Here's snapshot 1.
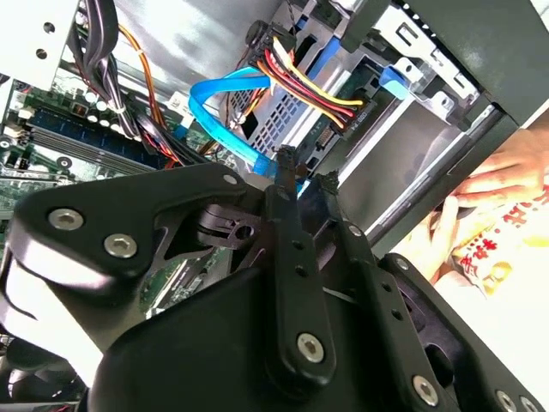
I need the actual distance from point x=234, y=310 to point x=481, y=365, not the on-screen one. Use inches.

2.5 inches

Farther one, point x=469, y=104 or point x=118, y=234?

point x=469, y=104

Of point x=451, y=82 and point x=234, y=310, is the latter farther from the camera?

no

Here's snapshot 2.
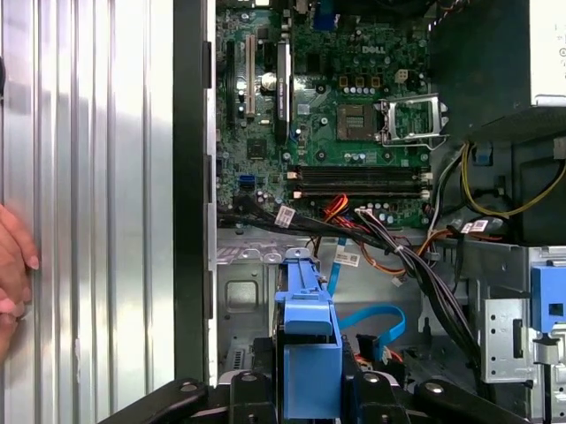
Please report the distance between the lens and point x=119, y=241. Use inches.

15.3 inches

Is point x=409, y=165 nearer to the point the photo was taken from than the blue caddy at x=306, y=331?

no

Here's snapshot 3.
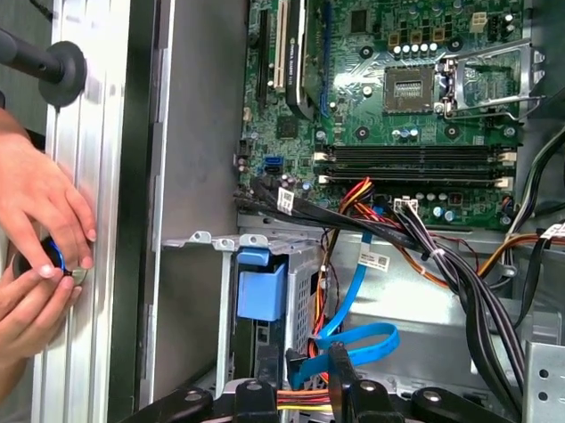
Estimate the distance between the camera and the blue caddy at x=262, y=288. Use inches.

7.8 inches

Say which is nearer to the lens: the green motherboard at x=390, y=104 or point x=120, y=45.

the green motherboard at x=390, y=104

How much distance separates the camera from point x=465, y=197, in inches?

11.6 inches

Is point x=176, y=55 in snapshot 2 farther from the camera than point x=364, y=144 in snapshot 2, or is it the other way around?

point x=364, y=144 in snapshot 2

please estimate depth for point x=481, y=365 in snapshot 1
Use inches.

3.3 inches

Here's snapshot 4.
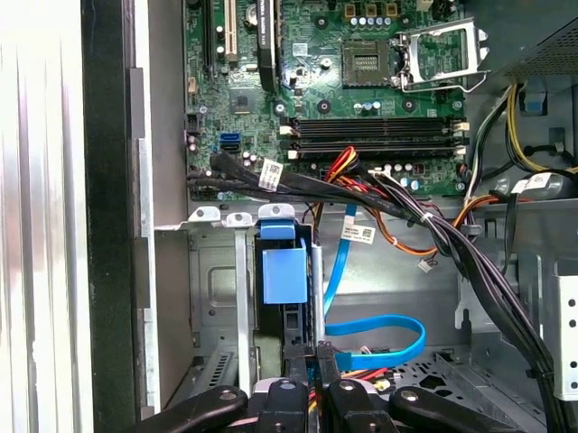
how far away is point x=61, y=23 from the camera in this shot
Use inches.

12.7 inches

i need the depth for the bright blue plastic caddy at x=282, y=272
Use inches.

6.7 inches

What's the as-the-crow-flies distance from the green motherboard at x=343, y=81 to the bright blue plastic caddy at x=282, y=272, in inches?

8.2 inches

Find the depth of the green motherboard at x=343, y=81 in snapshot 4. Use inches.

12.2 inches

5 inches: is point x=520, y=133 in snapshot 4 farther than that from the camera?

yes

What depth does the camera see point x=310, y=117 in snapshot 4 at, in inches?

12.3 inches

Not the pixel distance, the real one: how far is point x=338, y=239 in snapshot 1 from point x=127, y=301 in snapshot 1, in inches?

2.9 inches

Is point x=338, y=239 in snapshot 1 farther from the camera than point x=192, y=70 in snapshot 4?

no

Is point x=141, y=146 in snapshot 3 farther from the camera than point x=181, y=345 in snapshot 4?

no

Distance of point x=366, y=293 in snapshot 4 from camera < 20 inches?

yes

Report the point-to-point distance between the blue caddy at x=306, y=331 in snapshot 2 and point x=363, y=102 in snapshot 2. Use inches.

12.9 inches

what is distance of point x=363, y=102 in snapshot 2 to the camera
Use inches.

15.4 inches

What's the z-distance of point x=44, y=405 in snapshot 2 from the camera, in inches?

15.0 inches

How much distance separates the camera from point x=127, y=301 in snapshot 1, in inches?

2.8 inches

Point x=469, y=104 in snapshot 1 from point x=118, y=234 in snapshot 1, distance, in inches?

7.5 inches

